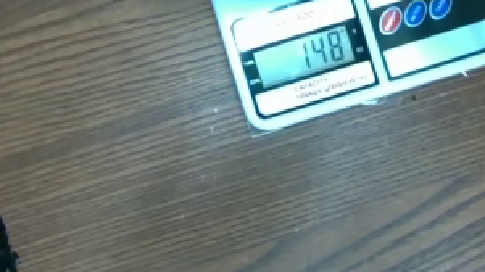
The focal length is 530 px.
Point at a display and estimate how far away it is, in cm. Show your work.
Position in the image: (316, 52)
Edges: (258, 71), (350, 42)
Apparent size = sqrt((350 - 258)^2 + (71 - 42)^2) = 96 px
Physical size: about 5.2 cm
Depth = focal length * physical size / apparent size = 530 * 5.2 / 96 = 28.7 cm
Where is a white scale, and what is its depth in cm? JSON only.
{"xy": [355, 24], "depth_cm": 28.4}
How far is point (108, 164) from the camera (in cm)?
29.3
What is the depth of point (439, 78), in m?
0.285
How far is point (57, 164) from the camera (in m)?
0.294
